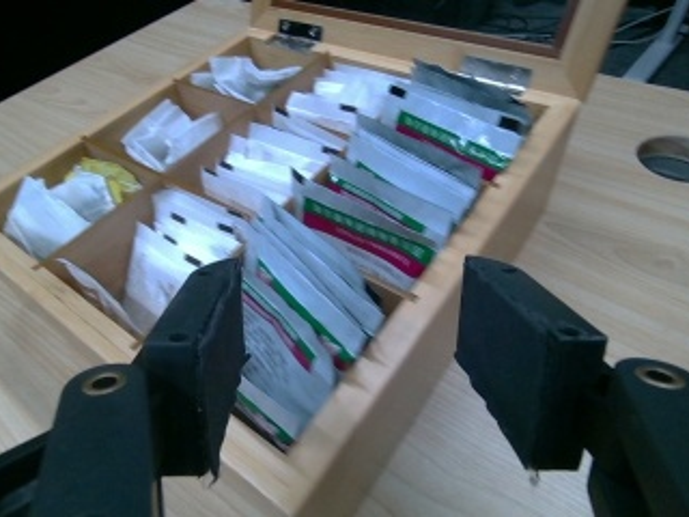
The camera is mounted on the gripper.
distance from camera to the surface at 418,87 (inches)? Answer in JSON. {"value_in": 9.5}
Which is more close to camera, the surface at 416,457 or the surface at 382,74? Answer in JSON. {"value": "surface at 416,457"}
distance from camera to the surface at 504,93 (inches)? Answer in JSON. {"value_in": 8.6}
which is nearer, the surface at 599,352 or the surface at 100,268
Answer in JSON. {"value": "surface at 599,352"}
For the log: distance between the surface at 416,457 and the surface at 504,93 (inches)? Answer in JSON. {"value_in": 6.6}
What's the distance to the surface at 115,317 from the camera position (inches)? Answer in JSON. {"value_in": 7.3}
